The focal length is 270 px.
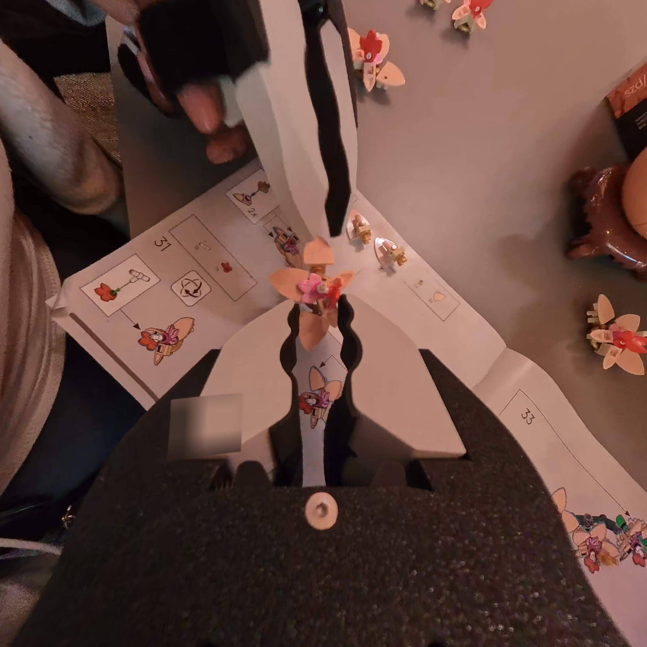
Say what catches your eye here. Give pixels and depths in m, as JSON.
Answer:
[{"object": "instruction booklet", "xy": [147, 280], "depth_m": 0.148}, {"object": "lego flower", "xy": [316, 290], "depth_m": 0.133}]

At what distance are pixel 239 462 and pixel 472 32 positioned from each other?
1.108 feet

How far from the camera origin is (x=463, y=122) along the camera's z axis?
0.670ft

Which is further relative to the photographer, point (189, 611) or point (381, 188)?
point (381, 188)

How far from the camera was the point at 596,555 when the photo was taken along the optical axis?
0.16 meters

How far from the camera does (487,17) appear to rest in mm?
227

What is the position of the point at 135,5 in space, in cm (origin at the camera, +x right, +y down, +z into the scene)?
(-7.2, -12.2, 10.4)

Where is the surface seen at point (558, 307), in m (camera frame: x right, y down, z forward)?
(0.164, -0.011, 0.190)

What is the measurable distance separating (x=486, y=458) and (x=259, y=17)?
13.3 centimetres

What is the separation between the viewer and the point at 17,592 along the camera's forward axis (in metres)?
0.14

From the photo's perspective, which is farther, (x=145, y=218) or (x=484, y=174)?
(x=484, y=174)

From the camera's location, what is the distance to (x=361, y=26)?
0.668ft

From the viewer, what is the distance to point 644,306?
202mm

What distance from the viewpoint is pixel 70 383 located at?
0.17m

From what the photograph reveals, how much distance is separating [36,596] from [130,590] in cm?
18.9

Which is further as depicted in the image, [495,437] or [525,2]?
[525,2]

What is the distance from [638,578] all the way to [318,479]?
206mm

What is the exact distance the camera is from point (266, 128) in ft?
0.30
